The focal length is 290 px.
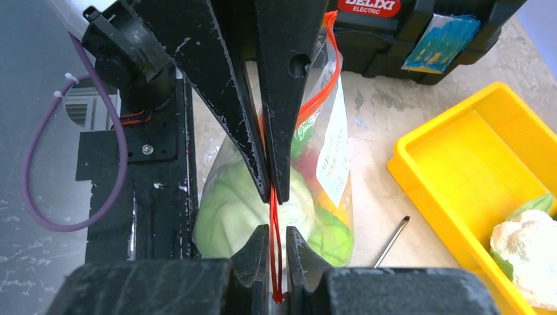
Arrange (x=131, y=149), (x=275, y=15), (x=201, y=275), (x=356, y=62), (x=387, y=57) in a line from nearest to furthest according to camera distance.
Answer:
(x=201, y=275) < (x=275, y=15) < (x=131, y=149) < (x=387, y=57) < (x=356, y=62)

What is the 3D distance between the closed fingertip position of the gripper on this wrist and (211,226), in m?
0.07

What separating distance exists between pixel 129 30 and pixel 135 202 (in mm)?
191

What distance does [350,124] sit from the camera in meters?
0.44

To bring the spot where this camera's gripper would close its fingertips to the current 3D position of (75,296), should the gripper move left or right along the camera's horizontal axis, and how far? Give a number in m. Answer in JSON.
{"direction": "left", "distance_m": 0.020}

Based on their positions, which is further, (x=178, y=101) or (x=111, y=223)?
(x=178, y=101)

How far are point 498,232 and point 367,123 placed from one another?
0.23 m

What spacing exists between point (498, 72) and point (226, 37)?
647 millimetres

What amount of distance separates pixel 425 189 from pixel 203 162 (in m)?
0.29

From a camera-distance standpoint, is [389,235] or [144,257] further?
[389,235]

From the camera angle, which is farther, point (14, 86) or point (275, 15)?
point (14, 86)

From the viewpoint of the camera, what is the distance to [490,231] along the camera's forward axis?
0.40m

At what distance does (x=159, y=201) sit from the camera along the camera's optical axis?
348 mm

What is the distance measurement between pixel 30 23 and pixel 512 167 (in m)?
0.77

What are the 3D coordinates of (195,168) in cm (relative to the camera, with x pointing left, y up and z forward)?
(11.6, -1.0, 37.4)

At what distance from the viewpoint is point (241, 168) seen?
20.2 cm

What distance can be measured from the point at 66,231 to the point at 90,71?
0.18 metres

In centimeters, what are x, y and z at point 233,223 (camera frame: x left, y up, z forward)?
(3.4, -4.2, 19.2)

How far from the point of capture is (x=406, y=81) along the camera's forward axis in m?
0.50

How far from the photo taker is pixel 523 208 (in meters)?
0.39

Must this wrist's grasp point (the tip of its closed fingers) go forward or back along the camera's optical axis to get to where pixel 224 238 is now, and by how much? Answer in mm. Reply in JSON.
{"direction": "forward", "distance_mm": 46}

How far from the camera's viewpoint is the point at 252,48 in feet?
0.32

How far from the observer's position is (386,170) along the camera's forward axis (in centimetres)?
41.9

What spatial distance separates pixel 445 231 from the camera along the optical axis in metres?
0.37

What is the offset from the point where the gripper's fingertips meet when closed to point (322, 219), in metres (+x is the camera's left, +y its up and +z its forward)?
(-0.031, -0.008, 0.068)

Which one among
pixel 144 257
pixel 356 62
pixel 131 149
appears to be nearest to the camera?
pixel 144 257

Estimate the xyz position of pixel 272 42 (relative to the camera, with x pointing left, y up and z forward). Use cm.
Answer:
(0.3, 3.5, 8.5)
